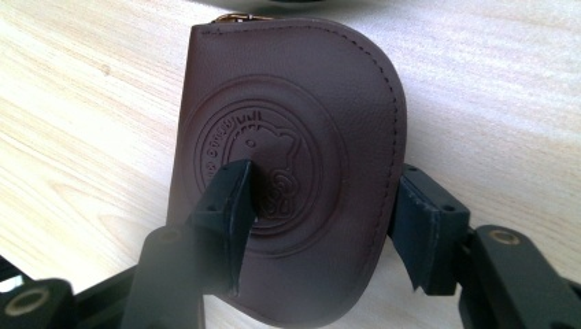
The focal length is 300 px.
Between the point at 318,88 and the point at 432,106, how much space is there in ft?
0.146

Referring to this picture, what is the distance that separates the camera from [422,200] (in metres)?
0.071

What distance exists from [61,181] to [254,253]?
14.5cm

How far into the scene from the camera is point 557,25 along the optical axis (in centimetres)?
9.2

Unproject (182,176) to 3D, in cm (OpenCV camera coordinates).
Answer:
(-4.2, 0.5, 11.4)

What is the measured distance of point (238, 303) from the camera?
11.3 centimetres

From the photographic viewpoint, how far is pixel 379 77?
88 millimetres

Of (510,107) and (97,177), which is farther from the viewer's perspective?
(97,177)

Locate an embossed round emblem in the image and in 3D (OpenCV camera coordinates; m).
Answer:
[265,155], at (-0.008, -0.003, 0.101)

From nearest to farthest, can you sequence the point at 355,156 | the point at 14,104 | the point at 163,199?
the point at 355,156 → the point at 163,199 → the point at 14,104

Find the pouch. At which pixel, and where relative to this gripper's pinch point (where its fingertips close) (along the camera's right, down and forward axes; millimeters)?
(294, 96), offset (-7, -28, -17)

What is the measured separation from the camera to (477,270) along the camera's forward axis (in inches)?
2.40

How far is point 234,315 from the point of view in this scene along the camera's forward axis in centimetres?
14.7

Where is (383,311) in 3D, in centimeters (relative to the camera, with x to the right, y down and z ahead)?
(3.9, 6.1, 12.3)

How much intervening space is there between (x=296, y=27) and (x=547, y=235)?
0.109m

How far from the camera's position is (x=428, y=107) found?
107 millimetres

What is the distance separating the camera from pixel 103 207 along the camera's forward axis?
16.8cm

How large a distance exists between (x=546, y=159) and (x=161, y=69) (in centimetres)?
16.0

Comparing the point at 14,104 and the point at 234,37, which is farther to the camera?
the point at 14,104
